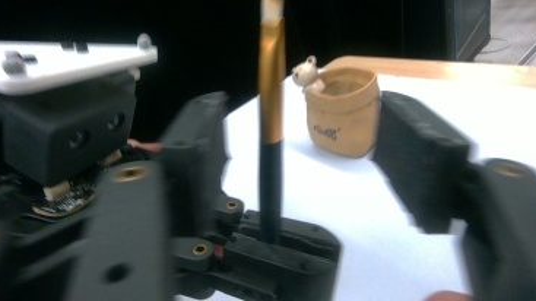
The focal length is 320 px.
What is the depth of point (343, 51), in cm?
147.7
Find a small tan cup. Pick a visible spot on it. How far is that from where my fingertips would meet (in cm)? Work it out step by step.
Where the fingertips would meet: at (303, 150), depth: about 11.2 cm
Small tan cup: at (342, 107), depth: about 30.6 cm
Ahead = object depth - fingertip depth = 30.6 - 11.2 = 19.4 cm
Right of the fingertips: about 5.3 cm
Down from the fingertips: about -2.7 cm
Total distance = sqrt(ahead^2 + right^2 + down^2) = sqrt(19.4^2 + 5.3^2 + (-2.7)^2) = 20.3 cm
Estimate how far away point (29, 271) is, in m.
0.065
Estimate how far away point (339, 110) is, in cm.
30.9
